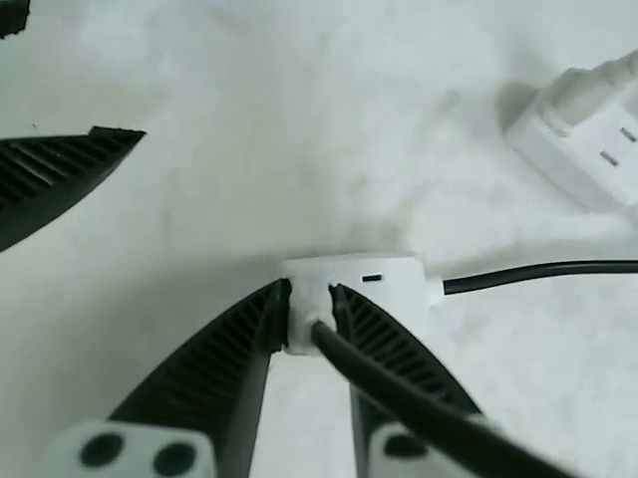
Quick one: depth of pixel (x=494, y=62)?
0.181 m
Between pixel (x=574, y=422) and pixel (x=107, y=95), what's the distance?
0.208 m
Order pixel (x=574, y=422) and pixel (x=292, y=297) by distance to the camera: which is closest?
Pixel (x=292, y=297)
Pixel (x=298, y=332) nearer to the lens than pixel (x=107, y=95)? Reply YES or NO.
YES
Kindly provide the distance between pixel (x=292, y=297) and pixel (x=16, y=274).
0.098 m
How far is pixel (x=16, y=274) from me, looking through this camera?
0.153 m
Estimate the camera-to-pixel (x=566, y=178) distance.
0.167 m
